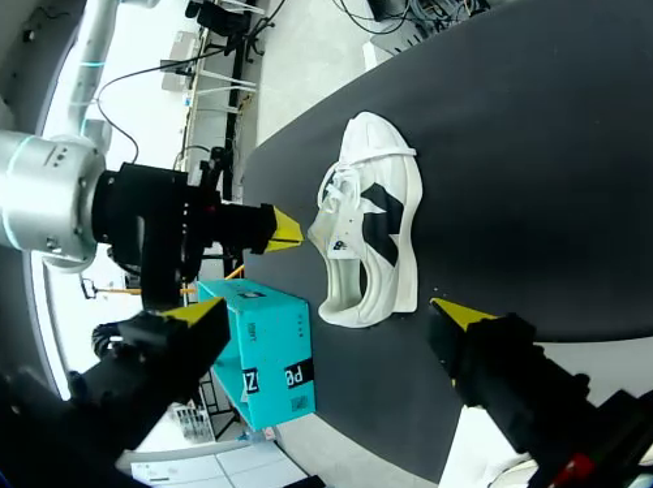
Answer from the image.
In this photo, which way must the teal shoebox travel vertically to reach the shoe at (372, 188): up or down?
Up.
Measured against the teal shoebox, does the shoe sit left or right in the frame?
Right.
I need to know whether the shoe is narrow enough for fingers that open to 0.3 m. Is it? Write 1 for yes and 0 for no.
1
